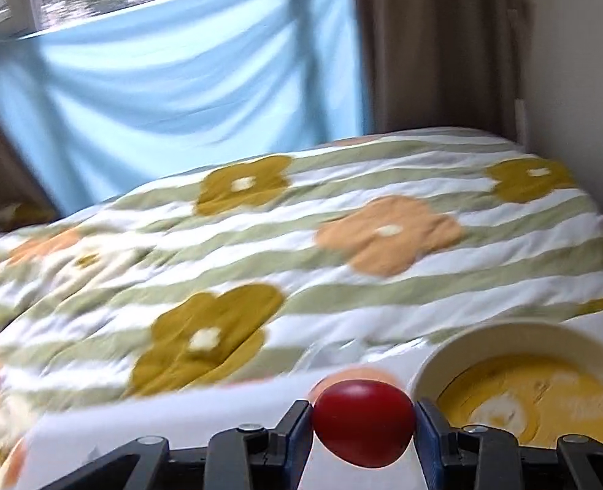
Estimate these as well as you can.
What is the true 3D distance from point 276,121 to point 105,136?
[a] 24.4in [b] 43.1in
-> a
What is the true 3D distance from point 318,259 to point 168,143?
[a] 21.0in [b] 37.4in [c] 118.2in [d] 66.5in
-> b
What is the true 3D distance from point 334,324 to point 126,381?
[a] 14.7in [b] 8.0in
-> a
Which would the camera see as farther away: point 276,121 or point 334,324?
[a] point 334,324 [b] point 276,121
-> b
